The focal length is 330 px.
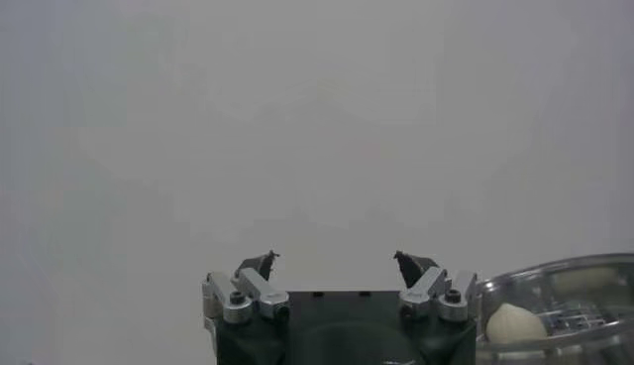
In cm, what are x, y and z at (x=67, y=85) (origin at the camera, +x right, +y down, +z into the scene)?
(-44.1, -17.2, 56.6)

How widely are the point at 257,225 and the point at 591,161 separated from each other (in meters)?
0.642

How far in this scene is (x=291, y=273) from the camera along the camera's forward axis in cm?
58.7

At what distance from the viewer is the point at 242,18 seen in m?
0.574

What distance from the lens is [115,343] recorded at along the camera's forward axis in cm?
58.7

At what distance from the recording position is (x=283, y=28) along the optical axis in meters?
0.577

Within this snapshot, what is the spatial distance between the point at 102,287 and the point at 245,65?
18.52 inches

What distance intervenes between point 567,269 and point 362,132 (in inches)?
14.90

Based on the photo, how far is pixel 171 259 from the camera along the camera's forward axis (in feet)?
1.901

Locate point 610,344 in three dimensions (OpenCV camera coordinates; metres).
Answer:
(0.240, 0.132, 0.266)

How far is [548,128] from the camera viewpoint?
24.11 inches

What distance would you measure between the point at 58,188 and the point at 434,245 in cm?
67.9

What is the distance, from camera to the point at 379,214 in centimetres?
59.0

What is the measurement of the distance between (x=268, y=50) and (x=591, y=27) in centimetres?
61.5

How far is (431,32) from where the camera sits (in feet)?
1.951

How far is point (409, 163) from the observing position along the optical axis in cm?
58.9

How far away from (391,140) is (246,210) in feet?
0.949

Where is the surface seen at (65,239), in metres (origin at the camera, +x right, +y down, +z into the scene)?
(-0.451, 0.099, 0.576)
